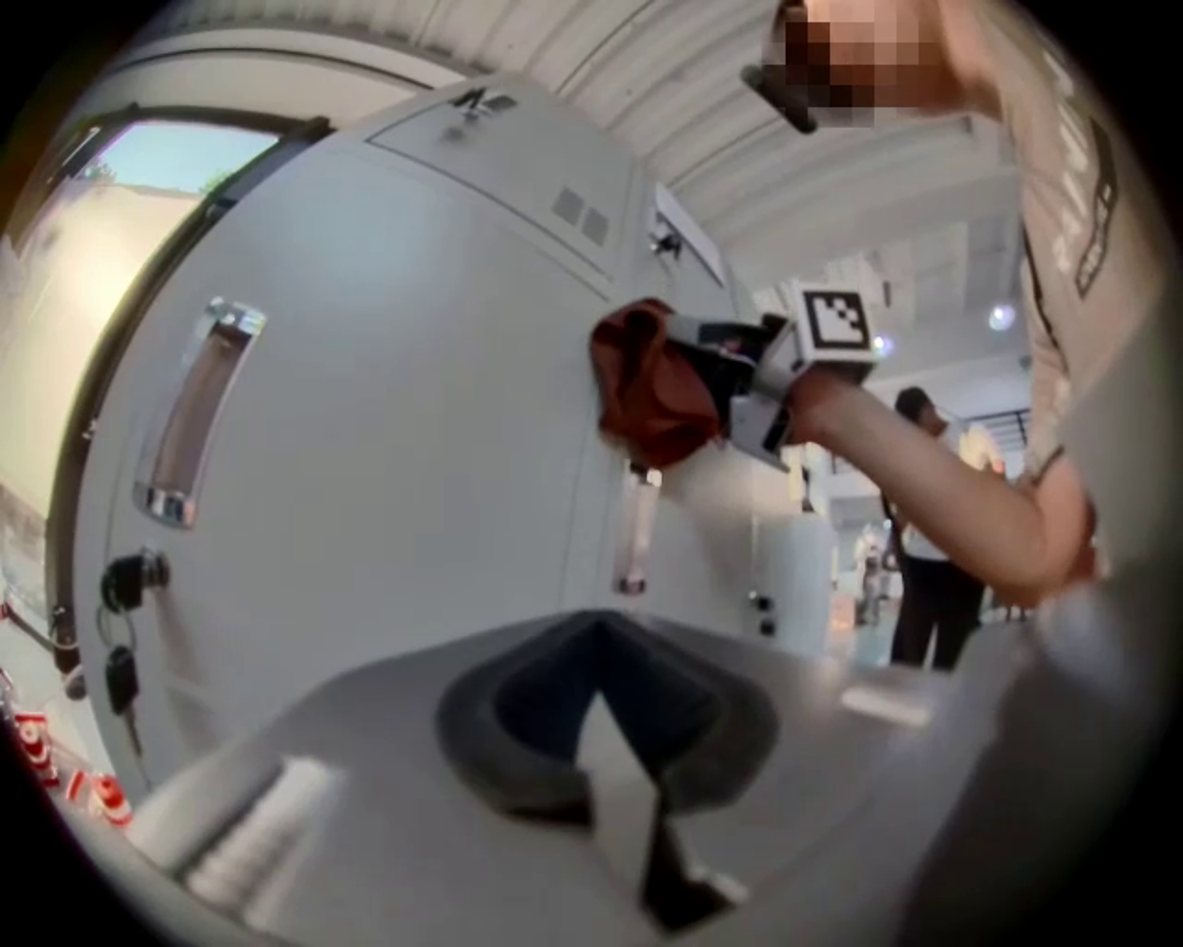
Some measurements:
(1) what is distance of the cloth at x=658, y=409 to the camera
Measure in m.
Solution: Around 0.210m.
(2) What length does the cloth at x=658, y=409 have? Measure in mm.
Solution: Around 135mm.
